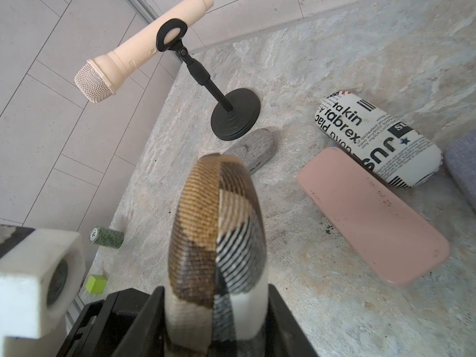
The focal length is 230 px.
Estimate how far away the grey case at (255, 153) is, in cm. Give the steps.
Physical size ≈ 5.9 cm
Edge pixels: (243, 137), (264, 164)
Size in pixels = √((264 - 243)² + (164 - 137)²) = 34 px
Depth = focal length · physical size / size in pixels = 230 · 5.9 / 34 = 39.9 cm
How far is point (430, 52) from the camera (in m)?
0.318
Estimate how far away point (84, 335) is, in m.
0.154
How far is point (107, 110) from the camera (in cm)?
66.5
